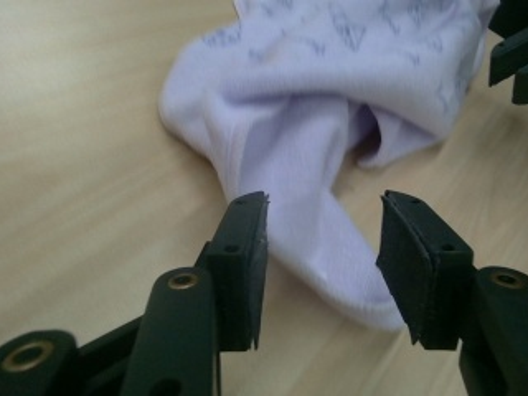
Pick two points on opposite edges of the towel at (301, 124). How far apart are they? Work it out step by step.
Physical size ≈ 15.3 cm
Opposite edges: (164, 84), (403, 154)
Size in the image = √((403 - 164)² + (154 - 84)²) = 249 px
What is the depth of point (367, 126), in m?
0.220
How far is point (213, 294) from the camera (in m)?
0.066
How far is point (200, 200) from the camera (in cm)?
17.4
